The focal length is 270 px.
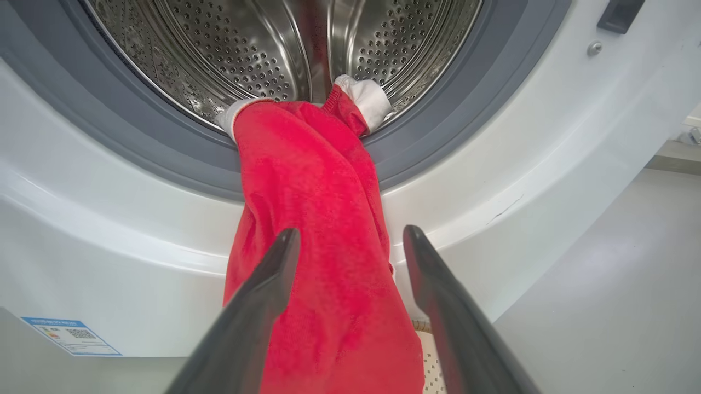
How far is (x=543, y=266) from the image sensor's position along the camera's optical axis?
0.975ft

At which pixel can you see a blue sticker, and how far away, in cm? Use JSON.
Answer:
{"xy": [71, 334], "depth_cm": 32.5}

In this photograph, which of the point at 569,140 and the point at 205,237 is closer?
the point at 569,140

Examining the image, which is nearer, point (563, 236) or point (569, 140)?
point (569, 140)

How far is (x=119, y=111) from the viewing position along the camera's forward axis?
0.643 ft

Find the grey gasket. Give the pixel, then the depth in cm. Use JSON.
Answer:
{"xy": [137, 137], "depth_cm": 19.4}

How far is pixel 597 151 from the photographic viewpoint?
0.196 meters

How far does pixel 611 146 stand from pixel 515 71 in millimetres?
103

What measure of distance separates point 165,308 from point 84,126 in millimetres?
207

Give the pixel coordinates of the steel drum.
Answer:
[273, 49]

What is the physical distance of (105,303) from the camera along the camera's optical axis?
279 millimetres

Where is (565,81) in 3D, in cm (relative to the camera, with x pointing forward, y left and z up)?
(17.4, -14.4, 8.8)

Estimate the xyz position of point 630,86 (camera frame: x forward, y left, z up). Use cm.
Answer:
(16.3, -18.1, 8.2)

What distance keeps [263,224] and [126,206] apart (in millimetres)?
141

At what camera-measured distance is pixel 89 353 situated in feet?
1.215

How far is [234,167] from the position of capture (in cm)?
21.9

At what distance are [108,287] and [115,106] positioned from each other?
0.593 feet

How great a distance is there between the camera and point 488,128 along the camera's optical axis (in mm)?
195

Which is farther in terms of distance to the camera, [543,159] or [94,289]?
[94,289]

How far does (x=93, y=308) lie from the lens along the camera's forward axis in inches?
11.24
